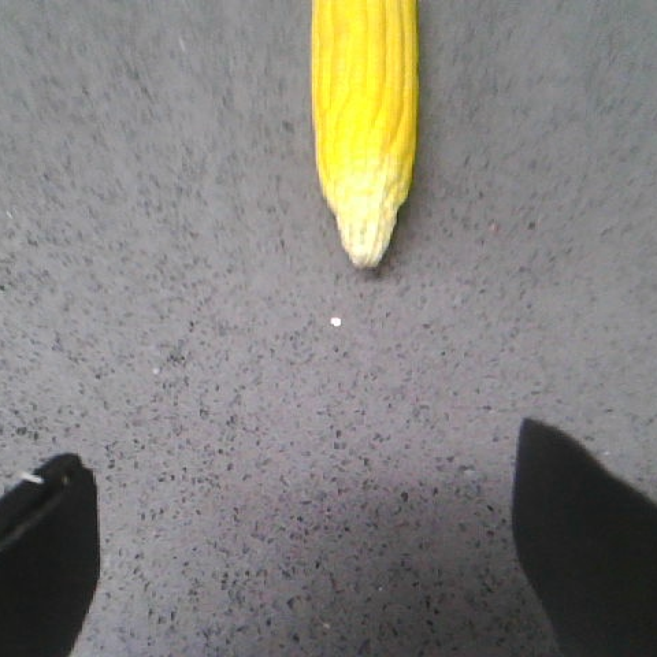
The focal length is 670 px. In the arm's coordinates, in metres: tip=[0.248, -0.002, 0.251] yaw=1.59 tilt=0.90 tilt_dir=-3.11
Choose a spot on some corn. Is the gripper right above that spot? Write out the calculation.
Corn: at (363, 40)
Spot straight below the gripper: (318, 609)
Error right in the image ≈ 0.025 m
Error up in the image ≈ 0.222 m
Image right, in the arm's axes = (cos(yaw), sin(yaw)) = (cos(1.59), sin(1.59)) = (-0.019, 1.000)
Image up, in the arm's axes = (-sin(yaw), cos(yaw)) = (-1.000, -0.019)
Move = error right × image right + error up × image up = 0.025 × (-0.019, 1.000) + 0.222 × (-1.000, -0.019) = (-0.222, 0.021) m
Target = tip + move = (0.248, -0.002) + (-0.222, 0.021) = (0.026, 0.019) m
Length of the move = √((-0.222)² + 0.021²) = 0.223 m
Lined up (within 0.02 m)? 0.223 ≥ 0.02, so no
